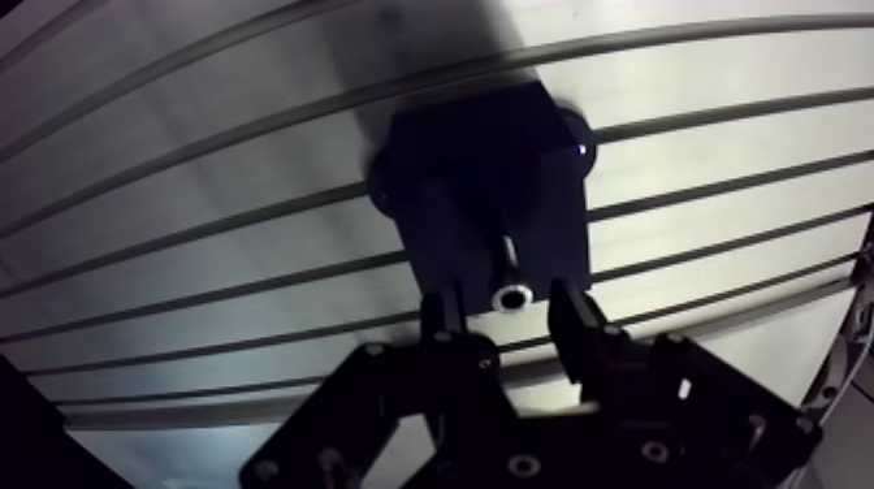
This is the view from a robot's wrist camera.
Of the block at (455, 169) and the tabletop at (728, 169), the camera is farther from the tabletop.
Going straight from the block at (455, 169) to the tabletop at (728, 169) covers 18.5 centimeters.
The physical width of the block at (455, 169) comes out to 7.5 centimeters.
